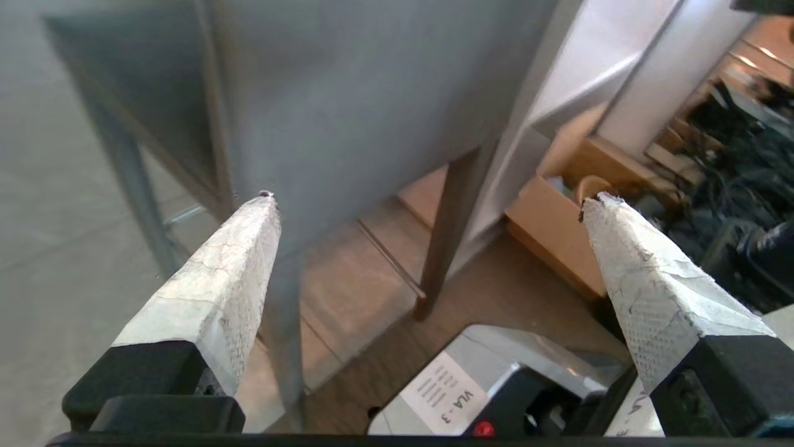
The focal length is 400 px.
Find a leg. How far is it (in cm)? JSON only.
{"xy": [467, 171], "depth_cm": 59.5}
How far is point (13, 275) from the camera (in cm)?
81.5
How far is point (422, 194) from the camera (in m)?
1.04
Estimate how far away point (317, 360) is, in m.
0.84
